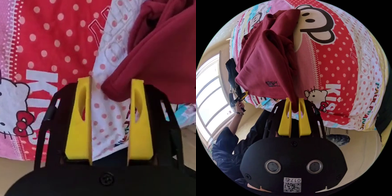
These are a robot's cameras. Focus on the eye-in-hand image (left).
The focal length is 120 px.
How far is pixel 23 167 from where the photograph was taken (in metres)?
0.81

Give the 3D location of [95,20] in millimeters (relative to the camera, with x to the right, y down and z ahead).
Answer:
(-5, -92, 130)

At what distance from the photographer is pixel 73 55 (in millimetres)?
138

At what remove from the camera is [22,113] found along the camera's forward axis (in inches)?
5.50

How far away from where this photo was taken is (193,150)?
1400 mm

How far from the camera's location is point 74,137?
0.08m

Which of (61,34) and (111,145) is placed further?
(111,145)

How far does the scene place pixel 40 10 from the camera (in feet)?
0.33

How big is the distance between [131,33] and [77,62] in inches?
3.35

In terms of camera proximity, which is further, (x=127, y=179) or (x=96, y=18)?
(x=96, y=18)

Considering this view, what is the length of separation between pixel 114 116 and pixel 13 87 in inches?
5.96

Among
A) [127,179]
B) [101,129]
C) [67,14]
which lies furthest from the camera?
[101,129]

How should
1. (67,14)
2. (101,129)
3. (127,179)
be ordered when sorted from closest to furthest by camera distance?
(127,179)
(67,14)
(101,129)

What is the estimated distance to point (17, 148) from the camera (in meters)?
0.16

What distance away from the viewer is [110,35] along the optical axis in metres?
0.15

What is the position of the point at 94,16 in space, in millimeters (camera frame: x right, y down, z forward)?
(-7, -95, 128)

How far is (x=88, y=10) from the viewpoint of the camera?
122mm

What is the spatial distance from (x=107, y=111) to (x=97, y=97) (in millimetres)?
31

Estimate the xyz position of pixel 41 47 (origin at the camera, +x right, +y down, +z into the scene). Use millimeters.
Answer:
(-60, -51, 118)

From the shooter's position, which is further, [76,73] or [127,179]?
[76,73]

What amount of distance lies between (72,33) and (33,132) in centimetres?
13.6

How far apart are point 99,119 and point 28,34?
151 mm

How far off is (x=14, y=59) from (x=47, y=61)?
3.8 cm
